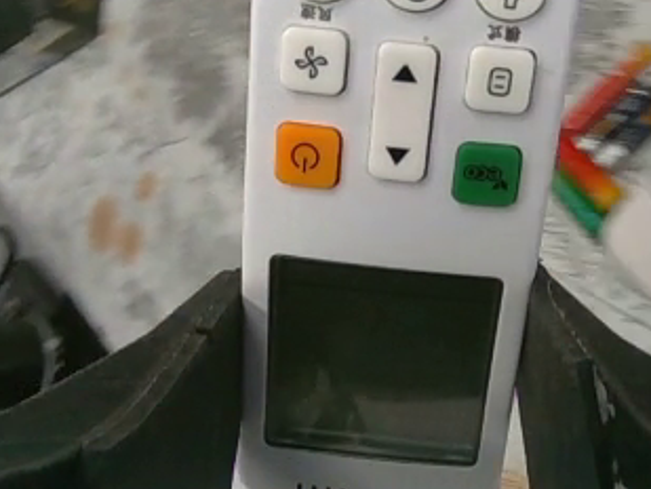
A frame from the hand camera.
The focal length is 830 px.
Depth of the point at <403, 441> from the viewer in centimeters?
13.4 cm
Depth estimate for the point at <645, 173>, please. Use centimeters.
28.9 cm
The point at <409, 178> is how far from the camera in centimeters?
11.9 cm
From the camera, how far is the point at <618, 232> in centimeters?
27.9 cm
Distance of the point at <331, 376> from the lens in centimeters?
13.2 cm
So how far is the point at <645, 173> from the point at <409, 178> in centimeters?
19.9 cm
